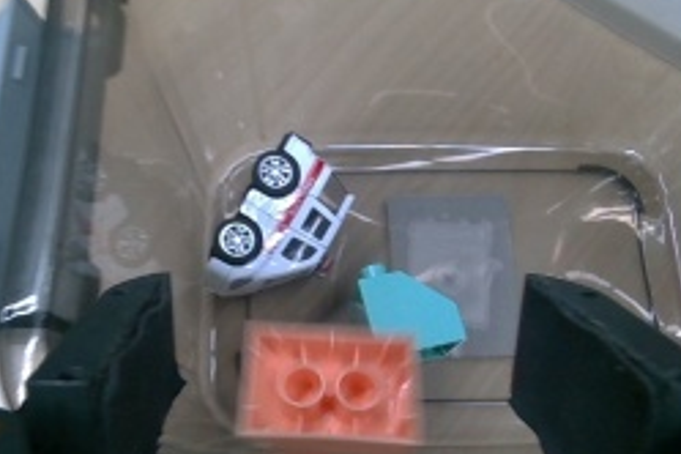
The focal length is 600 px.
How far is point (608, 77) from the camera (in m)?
0.276
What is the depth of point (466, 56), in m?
0.280
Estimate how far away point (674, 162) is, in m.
0.263
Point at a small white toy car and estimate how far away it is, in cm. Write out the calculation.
Pixel: (272, 239)
Opposite edges: (242, 293), (321, 158)
Apparent span = √((321 - 242)² + (293 - 158)²) = 156 px
True span ≈ 5.7 cm
Depth = focal length × true span / apparent span = 600 × 5.7 / 156 = 21.9 cm
